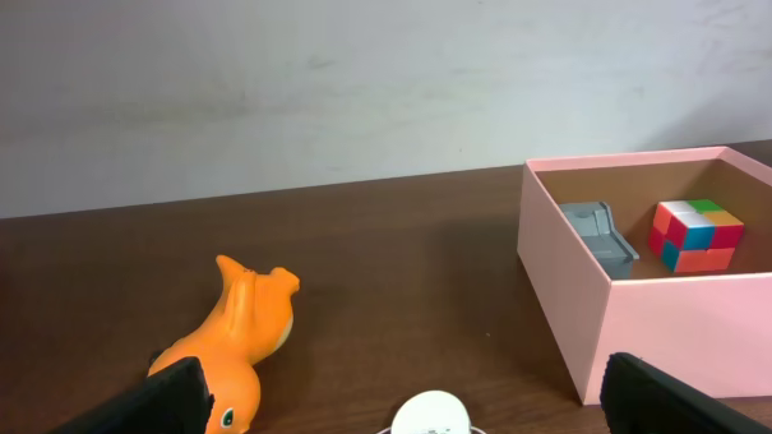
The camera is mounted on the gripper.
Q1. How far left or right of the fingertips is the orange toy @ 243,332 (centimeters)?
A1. left: 11.1 centimeters

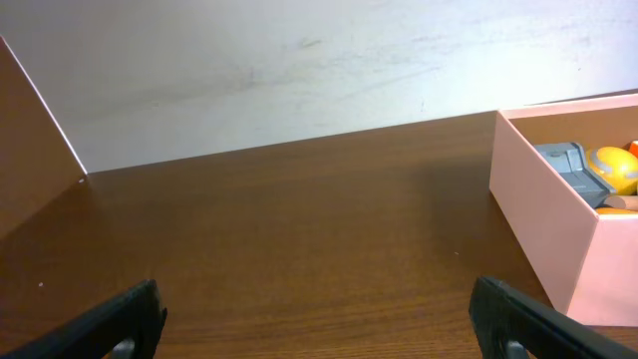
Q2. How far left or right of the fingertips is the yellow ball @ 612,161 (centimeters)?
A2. right: 28.3 centimeters

